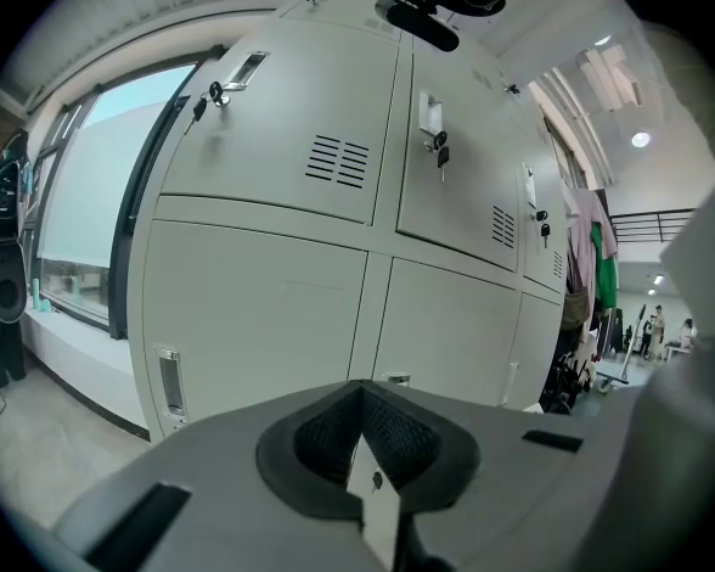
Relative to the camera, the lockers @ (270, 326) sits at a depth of seven inches.
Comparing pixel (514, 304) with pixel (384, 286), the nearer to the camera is pixel (384, 286).
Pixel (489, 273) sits ten inches from the camera.
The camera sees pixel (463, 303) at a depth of ten inches.
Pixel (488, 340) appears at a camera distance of ten inches.
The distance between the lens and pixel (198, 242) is six inches.
